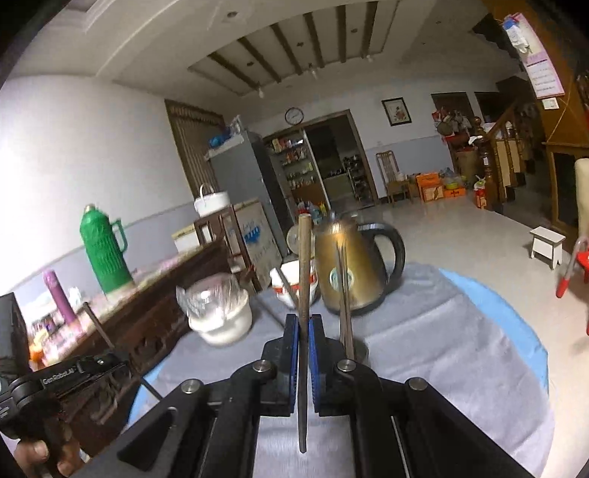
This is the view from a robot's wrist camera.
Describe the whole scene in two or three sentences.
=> A black gripper holds a long wooden stick above a table covered with a grey cloth, where a shiny kettle and a white bowl stand. A carved wooden sideboard with a green flask on it is to the left. Behind the table is a large home interior with a grey fridge, a doorway, a wall clock and a staircase.
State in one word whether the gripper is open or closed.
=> Closed
how far away is the gold kettle at (353, 265) from the camera in this shot
Use meters. Roughly is fine.
=> 0.5m
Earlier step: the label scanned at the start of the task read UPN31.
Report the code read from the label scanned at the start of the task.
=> UPN31
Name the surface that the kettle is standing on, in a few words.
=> A table with a grey cloth
